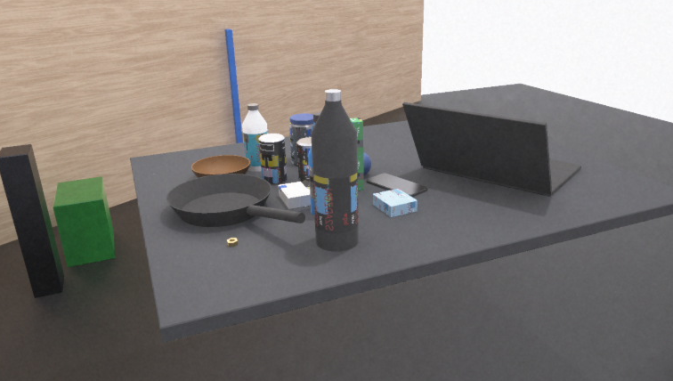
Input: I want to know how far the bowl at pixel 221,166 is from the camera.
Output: 1.52 m from the camera.
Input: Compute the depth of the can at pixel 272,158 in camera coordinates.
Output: Estimated at 1.40 m.
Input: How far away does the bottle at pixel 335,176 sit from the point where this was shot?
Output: I'd say 1.02 m.
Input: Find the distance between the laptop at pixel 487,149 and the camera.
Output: It's roughly 1.31 m from the lens.
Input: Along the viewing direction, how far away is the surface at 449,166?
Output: It's roughly 1.45 m from the lens.
